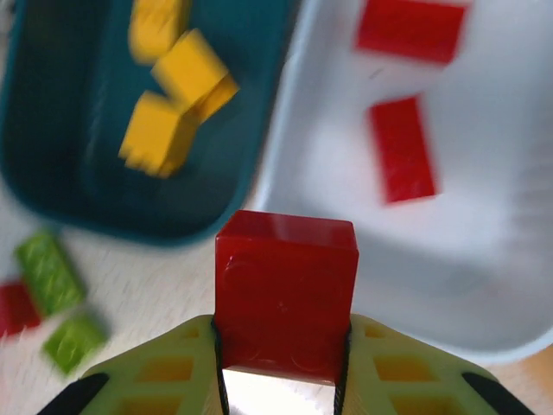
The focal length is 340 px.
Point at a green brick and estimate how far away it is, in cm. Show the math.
Pixel: (50, 278)
Opposite edges: (30, 238), (65, 308)
Size in pixels = sqrt((65 - 30)^2 + (308 - 238)^2) = 78 px
Real size ≈ 6.1 cm
Depth = focal length * real size / size in pixels = 340 * 6.1 / 78 = 26.6 cm
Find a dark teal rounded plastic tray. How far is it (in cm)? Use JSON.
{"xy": [73, 84], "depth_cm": 24.7}
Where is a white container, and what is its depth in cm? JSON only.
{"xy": [455, 272], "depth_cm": 22.0}
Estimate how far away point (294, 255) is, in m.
0.07
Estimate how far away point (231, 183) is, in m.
0.24
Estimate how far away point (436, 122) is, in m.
0.23
